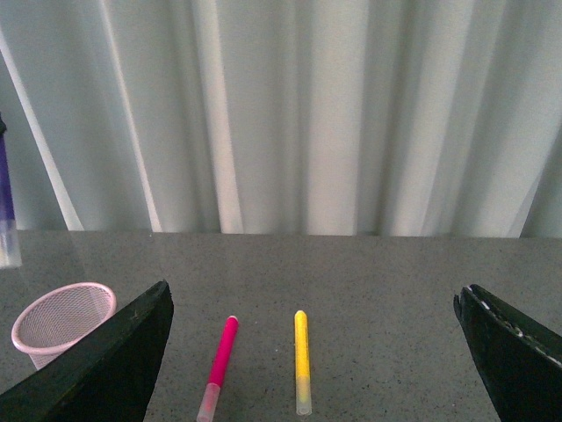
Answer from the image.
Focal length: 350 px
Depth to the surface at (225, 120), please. 21.4 inches
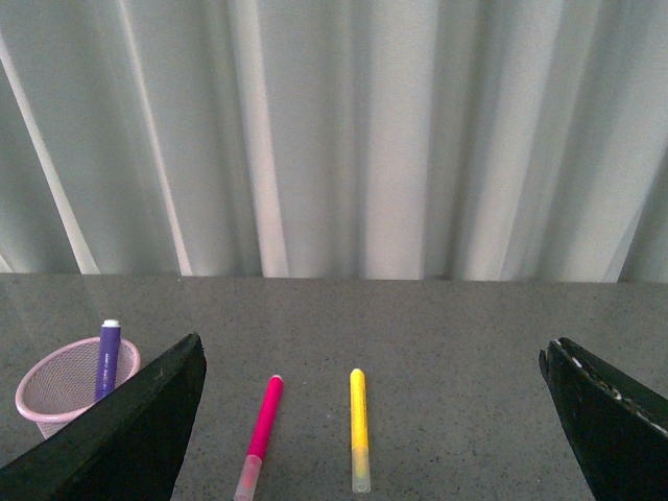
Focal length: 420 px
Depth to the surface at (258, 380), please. 18.4 inches
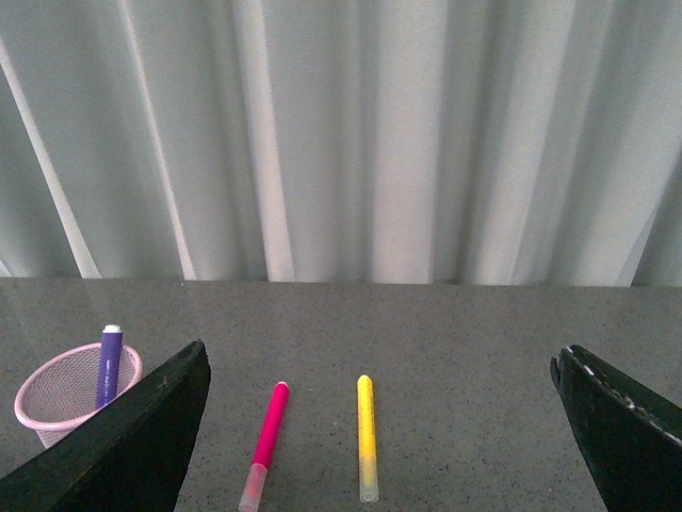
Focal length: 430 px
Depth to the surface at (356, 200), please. 24.7 inches
